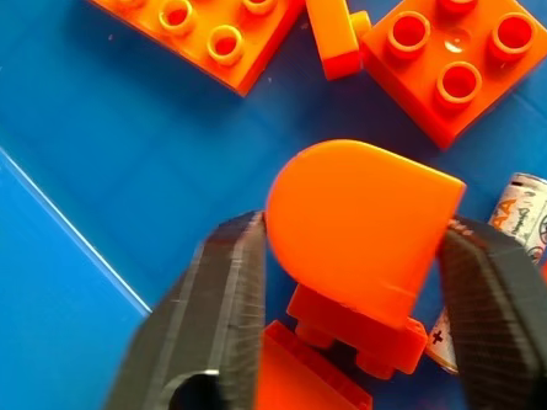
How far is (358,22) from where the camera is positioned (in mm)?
114

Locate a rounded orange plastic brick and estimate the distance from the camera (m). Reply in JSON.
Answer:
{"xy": [357, 224], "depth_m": 0.091}

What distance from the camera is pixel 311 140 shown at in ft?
0.41

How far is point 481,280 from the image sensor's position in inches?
2.89

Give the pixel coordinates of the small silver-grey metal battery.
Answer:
[513,224]

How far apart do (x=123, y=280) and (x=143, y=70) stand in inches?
2.27

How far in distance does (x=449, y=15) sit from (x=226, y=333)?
0.284ft

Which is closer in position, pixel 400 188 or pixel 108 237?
pixel 400 188

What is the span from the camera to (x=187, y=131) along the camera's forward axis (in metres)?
0.13

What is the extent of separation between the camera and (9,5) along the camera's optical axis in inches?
5.80

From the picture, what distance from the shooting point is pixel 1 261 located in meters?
0.11

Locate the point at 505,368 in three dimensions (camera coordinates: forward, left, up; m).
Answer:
(0.063, -0.031, -0.022)

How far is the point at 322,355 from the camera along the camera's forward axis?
11.8 cm

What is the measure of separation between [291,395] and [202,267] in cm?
4.8

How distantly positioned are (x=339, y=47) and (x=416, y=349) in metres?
0.07

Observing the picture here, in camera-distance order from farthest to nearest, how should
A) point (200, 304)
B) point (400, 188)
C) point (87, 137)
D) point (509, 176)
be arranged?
point (87, 137)
point (509, 176)
point (400, 188)
point (200, 304)

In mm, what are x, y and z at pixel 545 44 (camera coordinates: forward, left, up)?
(103, -62, 36)

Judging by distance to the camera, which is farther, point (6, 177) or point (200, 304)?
point (6, 177)

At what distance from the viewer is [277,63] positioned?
12.9 centimetres
